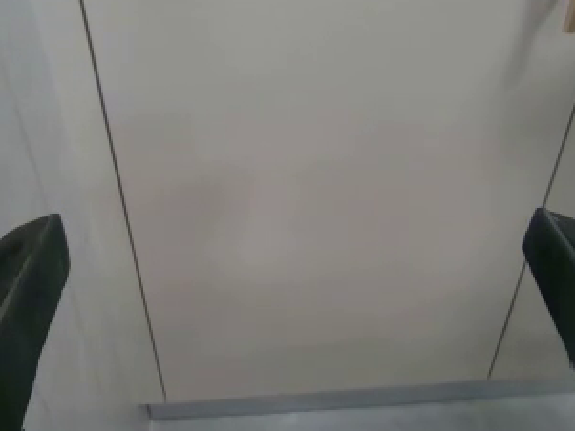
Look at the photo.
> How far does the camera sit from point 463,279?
Depth: 66 cm.
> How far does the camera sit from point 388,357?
Depth: 73 cm.
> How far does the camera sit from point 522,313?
Depth: 71 cm.
